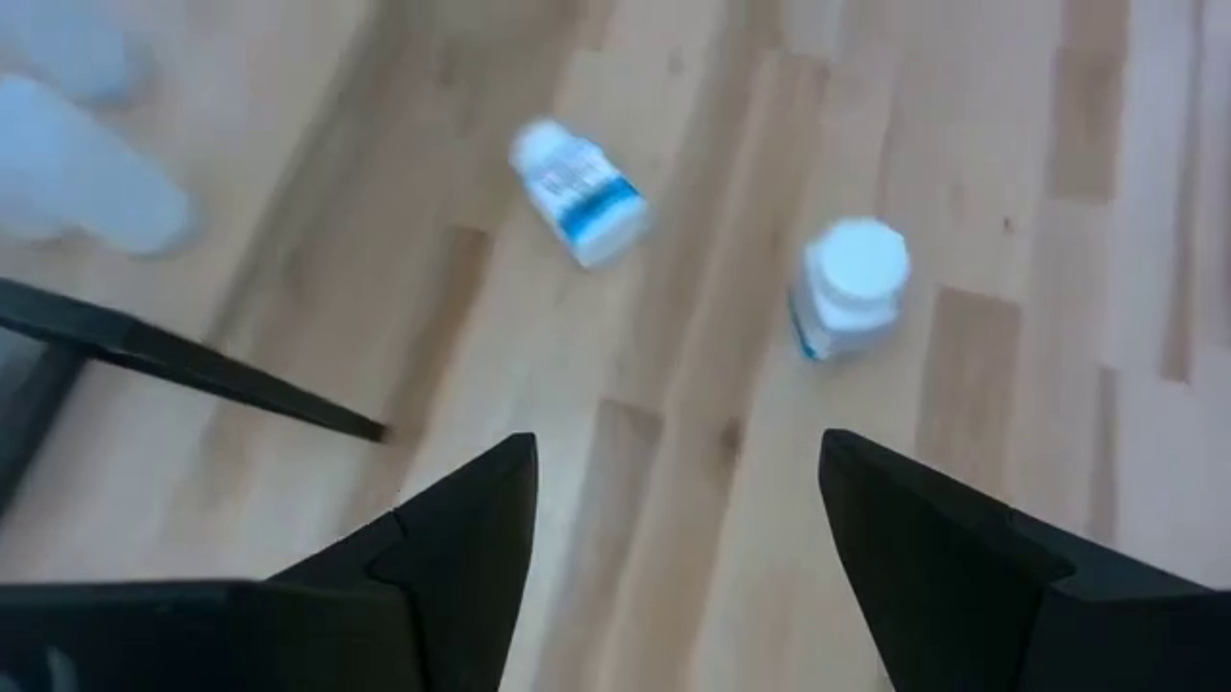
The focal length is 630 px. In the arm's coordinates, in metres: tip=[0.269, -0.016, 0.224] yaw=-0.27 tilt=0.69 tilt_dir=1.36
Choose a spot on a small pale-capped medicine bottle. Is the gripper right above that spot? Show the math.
Small pale-capped medicine bottle: at (591, 204)
Spot straight below the gripper: (665, 537)
Offset right in the picture ≈ -0.038 m
Offset up in the picture ≈ 0.176 m
Picture right, in the arm's axes = (cos(yaw), sin(yaw)) = (cos(-0.27), sin(-0.27)) = (0.964, -0.267)
Picture up, in the arm's axes = (-sin(yaw), cos(yaw)) = (0.267, 0.964)
Move = offset right · picture right + offset up · picture up = -0.038 · (0.964, -0.267) + 0.176 · (0.267, 0.964) = (0.010, 0.180) m
Target = tip + move = (0.269, -0.016) + (0.010, 0.180) = (0.279, 0.164) m
Distance to move = √(0.010² + 0.180²) = 0.180 m
Lined up (within 0.02 m)? 0.180 ≥ 0.02, so no
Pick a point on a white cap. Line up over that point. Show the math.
White cap: at (545, 135)
Spot straight below the gripper: (665, 537)
Offset right in the picture ≈ -0.067 m
Offset up in the picture ≈ 0.227 m
Picture right, in the arm's axes = (cos(yaw), sin(yaw)) = (cos(-0.27), sin(-0.27)) = (0.964, -0.267)
Picture up, in the arm's axes = (-sin(yaw), cos(yaw)) = (0.267, 0.964)
Move = offset right · picture right + offset up · picture up = -0.067 · (0.964, -0.267) + 0.227 · (0.267, 0.964) = (-0.004, 0.237) m
Target = tip + move = (0.269, -0.016) + (-0.004, 0.237) = (0.265, 0.221) m
Distance to move = √((-0.004)² + 0.237²) = 0.237 m
Already lined up (within 0.02 m)? 0.237 ≥ 0.02, so no
